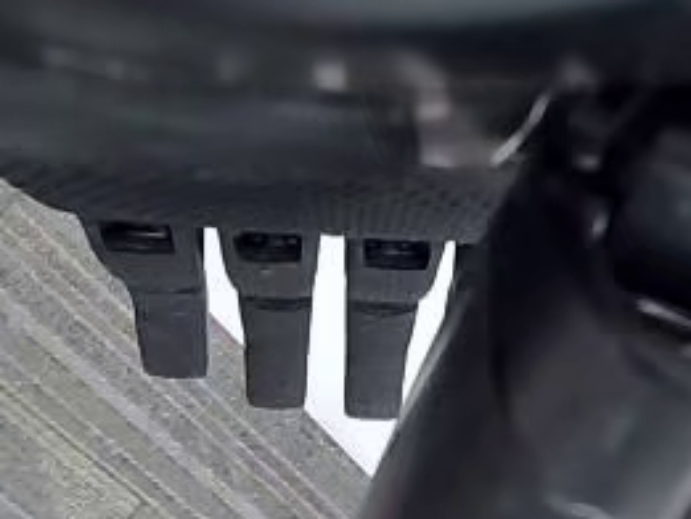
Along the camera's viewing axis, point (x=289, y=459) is 73.2 cm out.
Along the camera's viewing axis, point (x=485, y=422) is 5.4 cm out.
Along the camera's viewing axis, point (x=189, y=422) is 68.6 cm out.
